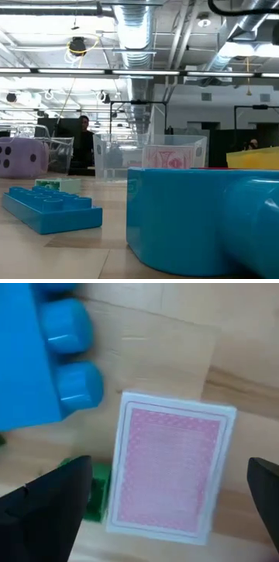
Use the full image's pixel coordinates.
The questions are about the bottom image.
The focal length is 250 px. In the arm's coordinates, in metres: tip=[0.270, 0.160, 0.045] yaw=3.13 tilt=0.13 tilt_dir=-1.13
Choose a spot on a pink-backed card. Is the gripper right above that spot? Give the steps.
Pink-backed card: pixel (170, 439)
Where the gripper would land: (168, 439)
Gap right in the image ≈ 0.001 m
Gap up in the image ≈ 0.000 m
Image right, in the arm's axes = (cos(yaw), sin(yaw)) = (cos(3.13), sin(3.13)) = (-1.000, 0.012)
Image up, in the arm's axes = (-sin(yaw), cos(yaw)) = (-0.012, -1.000)
Move = gap right * image right + gap up * image up = 0.001 * (-1.000, 0.012) + 0.000 * (-0.012, -1.000) = (-0.001, 0.000) m
New position = tip + move = (0.270, 0.160) + (-0.001, 0.000) = (0.269, 0.160) m
Distance to move = sqrt((-0.001)^2 + 0.000^2) = 0.001 m
Lined up (within 0.02 m)? 0.001 < 0.02, so yes
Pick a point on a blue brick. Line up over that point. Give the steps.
Blue brick: pixel (16, 353)
Where the gripper would land: (168, 439)
Gap right in the image ≈ -0.078 m
Gap up in the image ≈ 0.048 m
Image right, in the arm's axes = (cos(yaw), sin(yaw)) = (cos(3.13), sin(3.13)) = (-1.000, 0.012)
Image up, in the arm's axes = (-sin(yaw), cos(yaw)) = (-0.012, -1.000)
Move = gap right * image right + gap up * image up = -0.078 * (-1.000, 0.012) + 0.048 * (-0.012, -1.000) = (0.077, -0.049) m
New position = tip + move = (0.270, 0.160) + (0.077, -0.049) = (0.347, 0.111) m
Distance to move = sqrt(0.077^2 + (-0.049)^2) = 0.091 m
Already lined up (within 0.02 m)? 0.091 >= 0.02, so no
